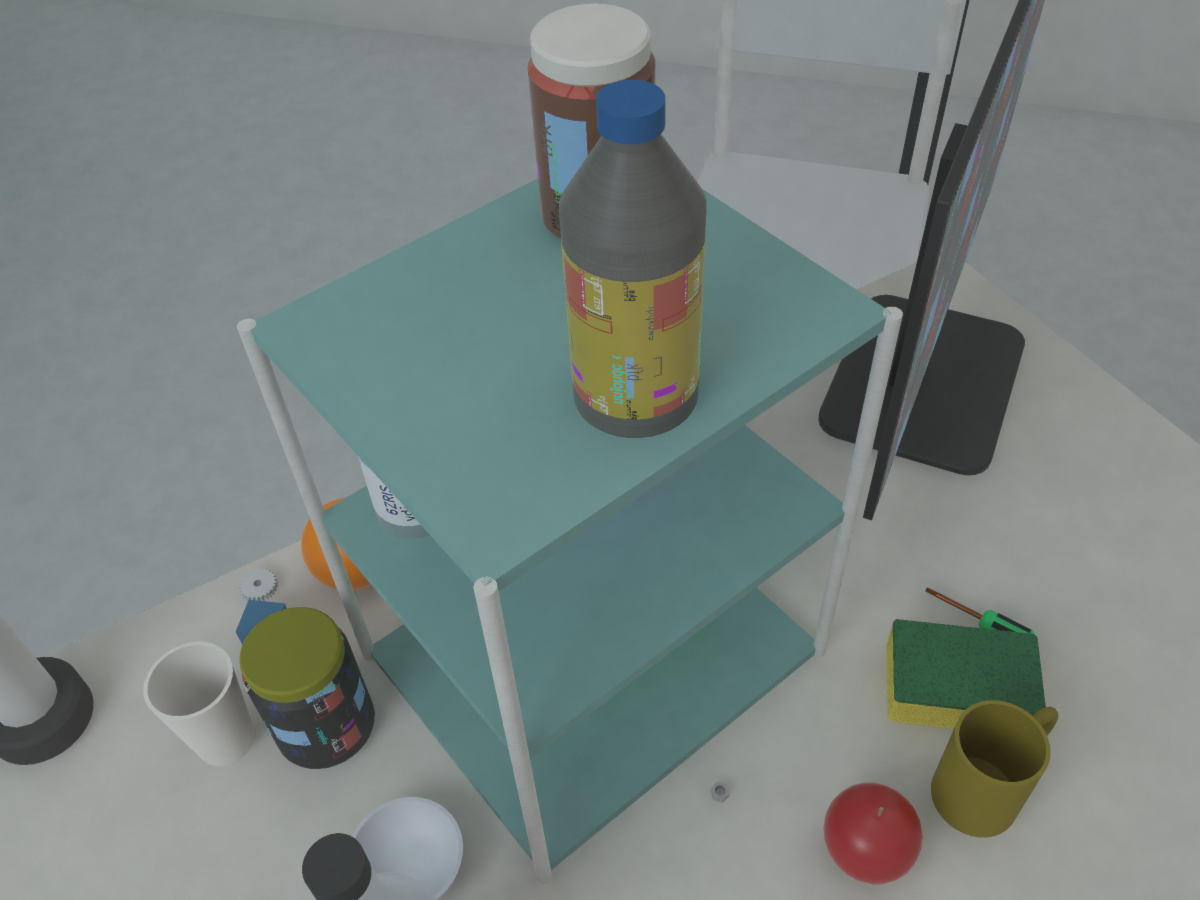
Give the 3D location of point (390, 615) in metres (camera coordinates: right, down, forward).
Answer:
(-0.185, 0.146, 0.977)

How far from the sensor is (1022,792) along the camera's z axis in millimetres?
773

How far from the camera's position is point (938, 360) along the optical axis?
1.145 m

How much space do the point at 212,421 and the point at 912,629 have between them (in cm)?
187.7

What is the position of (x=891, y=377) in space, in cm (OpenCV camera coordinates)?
(29.3, -7.3, 111.6)

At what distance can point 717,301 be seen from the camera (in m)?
0.662

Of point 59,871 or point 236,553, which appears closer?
point 59,871

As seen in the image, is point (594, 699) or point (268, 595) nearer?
point (594, 699)

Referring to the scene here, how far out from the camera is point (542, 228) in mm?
714

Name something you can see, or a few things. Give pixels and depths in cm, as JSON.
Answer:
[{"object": "cup", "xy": [193, 690], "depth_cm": 88.0}, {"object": "bottle", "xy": [633, 270], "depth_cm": 50.6}]

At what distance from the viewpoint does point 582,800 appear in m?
0.848

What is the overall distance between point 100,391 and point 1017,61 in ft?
7.059

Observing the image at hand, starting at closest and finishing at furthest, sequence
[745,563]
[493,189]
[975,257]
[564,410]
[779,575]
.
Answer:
[564,410] < [745,563] < [779,575] < [975,257] < [493,189]

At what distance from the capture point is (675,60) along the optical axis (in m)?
3.302

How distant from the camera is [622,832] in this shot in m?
0.842

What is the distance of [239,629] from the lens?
36.80 inches

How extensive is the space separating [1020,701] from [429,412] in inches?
20.98

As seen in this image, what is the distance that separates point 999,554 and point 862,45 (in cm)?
126.2
